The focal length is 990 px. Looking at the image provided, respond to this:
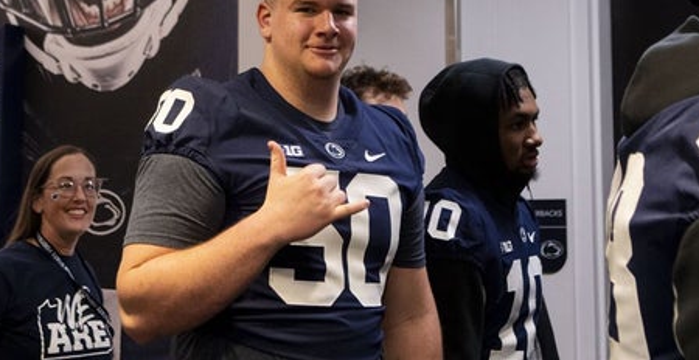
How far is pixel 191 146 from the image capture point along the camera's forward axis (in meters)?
1.47

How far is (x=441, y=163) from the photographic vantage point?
2831 millimetres

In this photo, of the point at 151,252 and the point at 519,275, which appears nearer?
the point at 151,252

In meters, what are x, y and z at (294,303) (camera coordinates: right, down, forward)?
(-0.08, 0.19, 1.49)

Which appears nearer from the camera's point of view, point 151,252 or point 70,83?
point 151,252

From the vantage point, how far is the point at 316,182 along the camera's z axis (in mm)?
1404

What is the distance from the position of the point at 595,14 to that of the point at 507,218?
96 cm

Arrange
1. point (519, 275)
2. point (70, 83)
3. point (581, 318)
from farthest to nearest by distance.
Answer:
point (70, 83) > point (581, 318) > point (519, 275)

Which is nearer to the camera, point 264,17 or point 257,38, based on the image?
point 264,17

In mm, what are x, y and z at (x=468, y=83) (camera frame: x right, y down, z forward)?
(271, -222, 2261)

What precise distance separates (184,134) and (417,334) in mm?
613

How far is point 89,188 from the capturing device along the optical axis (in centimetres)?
300

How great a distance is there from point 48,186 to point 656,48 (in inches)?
81.1

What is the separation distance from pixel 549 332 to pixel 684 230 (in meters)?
1.17

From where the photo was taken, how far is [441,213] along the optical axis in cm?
208

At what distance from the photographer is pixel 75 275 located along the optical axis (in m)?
2.82

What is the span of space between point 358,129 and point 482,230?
51cm

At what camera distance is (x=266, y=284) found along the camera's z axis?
1489mm

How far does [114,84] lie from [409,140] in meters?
1.82

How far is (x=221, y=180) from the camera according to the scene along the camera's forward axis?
58.5 inches

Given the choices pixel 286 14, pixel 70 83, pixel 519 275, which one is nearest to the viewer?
pixel 286 14

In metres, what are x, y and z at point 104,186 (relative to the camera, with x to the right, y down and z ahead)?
(-0.83, 0.02, 3.32)

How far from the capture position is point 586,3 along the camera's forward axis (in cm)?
290
